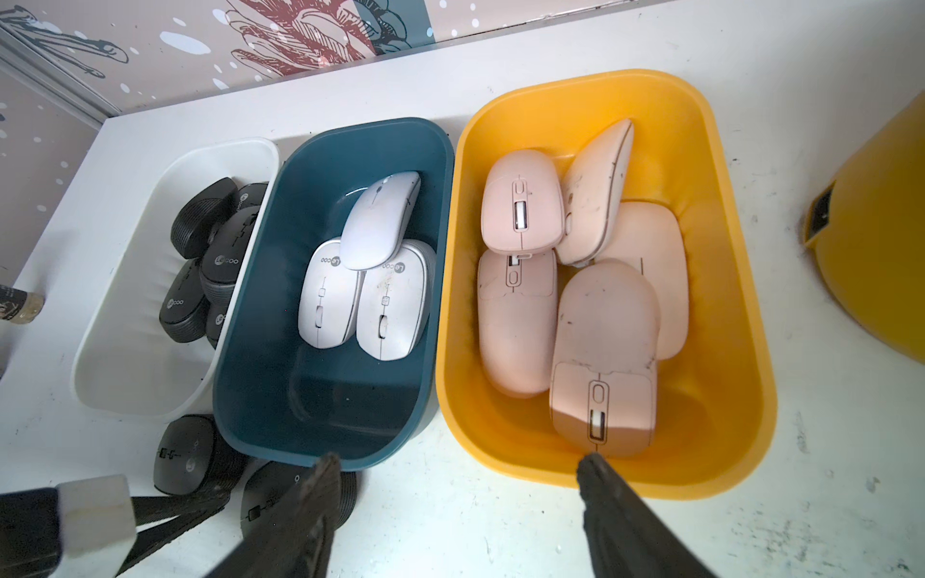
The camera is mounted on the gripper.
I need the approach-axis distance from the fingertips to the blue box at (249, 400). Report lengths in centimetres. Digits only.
11.7

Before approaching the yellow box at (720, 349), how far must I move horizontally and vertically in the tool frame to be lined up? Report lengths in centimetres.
right: 14.4; down: 2.3

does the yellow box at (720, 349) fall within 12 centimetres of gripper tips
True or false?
false

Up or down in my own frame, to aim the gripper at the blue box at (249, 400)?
down

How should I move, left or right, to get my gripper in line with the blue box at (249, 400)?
left

